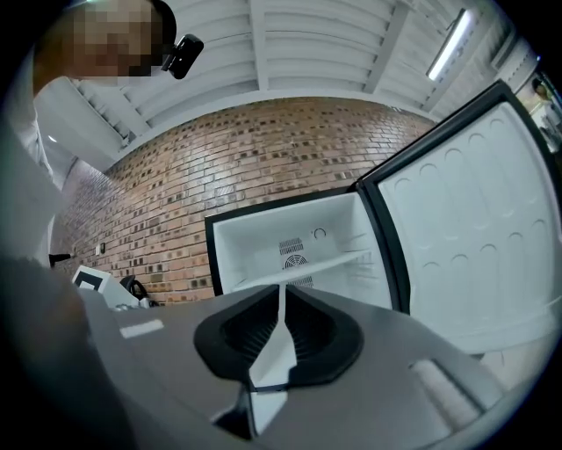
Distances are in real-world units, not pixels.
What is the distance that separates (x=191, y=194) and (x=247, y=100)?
1.04 metres

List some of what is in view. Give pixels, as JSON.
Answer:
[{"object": "long strip light", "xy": [448, 44]}]

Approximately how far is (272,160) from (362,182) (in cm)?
62.6

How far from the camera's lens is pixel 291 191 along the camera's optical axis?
72.7 cm

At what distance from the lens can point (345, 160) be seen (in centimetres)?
79.2

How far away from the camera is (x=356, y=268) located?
36.5 cm

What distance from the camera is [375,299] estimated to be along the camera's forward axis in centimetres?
29.1

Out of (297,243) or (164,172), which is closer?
(297,243)

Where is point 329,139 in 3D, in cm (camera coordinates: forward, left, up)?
(84.2, -35.7, 59.4)

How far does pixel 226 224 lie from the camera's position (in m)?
0.29

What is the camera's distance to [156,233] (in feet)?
2.16

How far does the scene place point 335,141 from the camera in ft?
2.74

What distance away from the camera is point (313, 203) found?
0.31m

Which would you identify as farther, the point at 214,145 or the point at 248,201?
the point at 214,145

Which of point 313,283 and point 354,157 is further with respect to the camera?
point 354,157

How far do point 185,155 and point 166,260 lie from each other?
754mm

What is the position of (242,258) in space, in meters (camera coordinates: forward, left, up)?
(0.427, 0.127, -0.127)

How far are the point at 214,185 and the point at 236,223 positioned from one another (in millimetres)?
568
